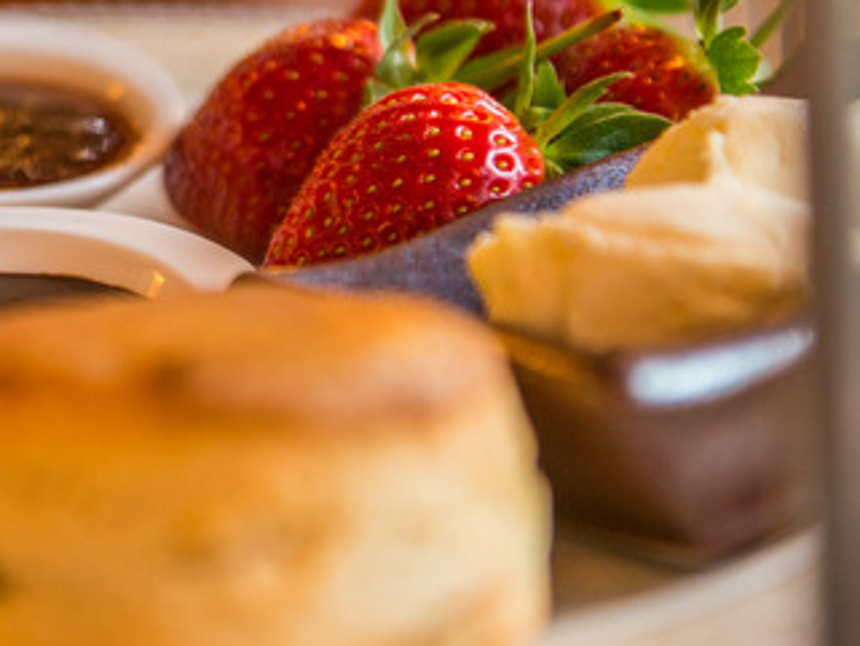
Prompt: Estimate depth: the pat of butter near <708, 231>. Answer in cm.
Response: 31.3 cm.

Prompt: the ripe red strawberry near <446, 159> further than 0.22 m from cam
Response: Yes.

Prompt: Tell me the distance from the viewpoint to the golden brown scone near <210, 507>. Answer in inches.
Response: 10.6 in.

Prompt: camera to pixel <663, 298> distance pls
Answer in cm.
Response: 30.9 cm.

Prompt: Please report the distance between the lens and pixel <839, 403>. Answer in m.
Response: 0.259 m.

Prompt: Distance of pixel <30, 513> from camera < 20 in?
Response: Yes.

